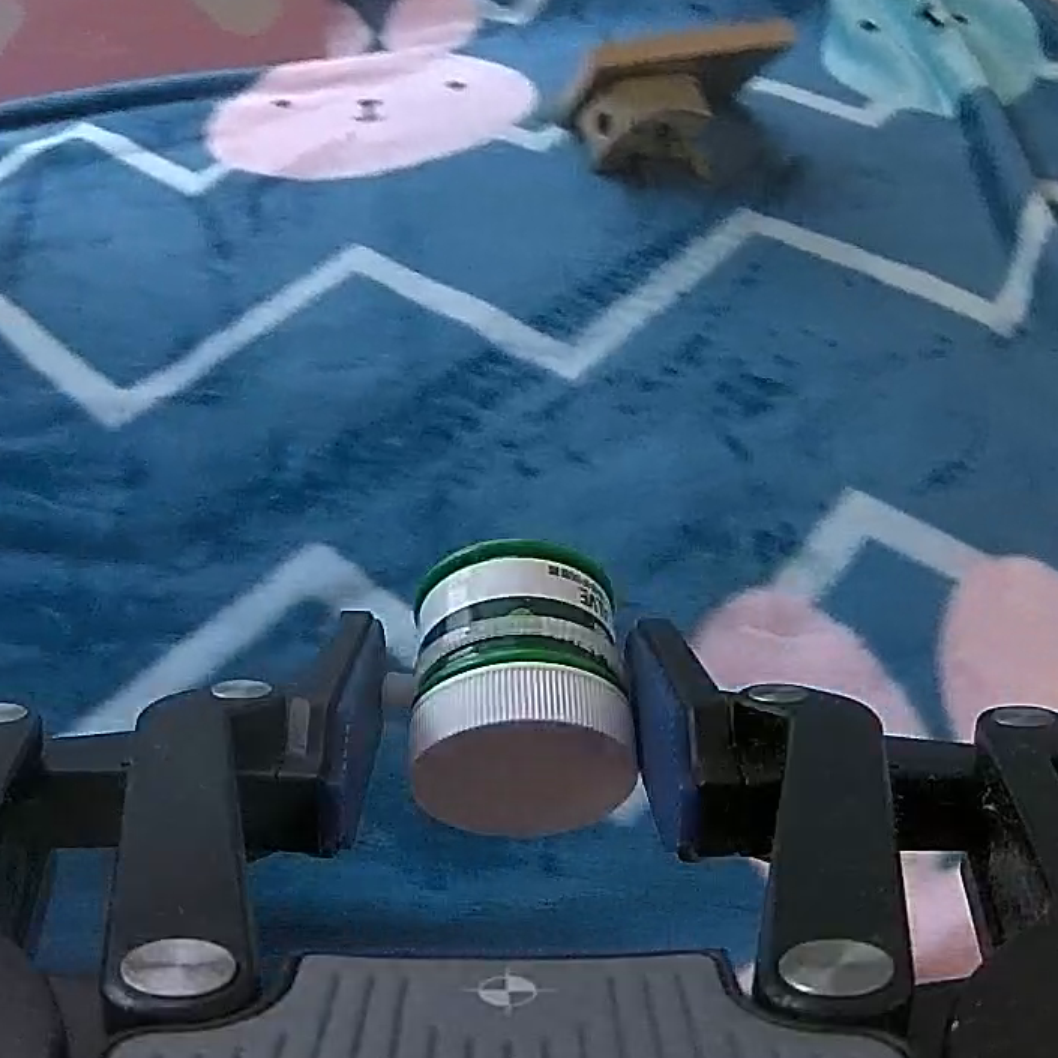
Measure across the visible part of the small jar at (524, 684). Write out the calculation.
Actual size ≈ 3.7 cm
Opposite edges: (524, 542), (524, 838)
Size in pixels = 838 − 542 = 296 px
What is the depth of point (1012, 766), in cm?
7.9
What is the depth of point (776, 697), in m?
0.099
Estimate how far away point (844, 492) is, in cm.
30.7
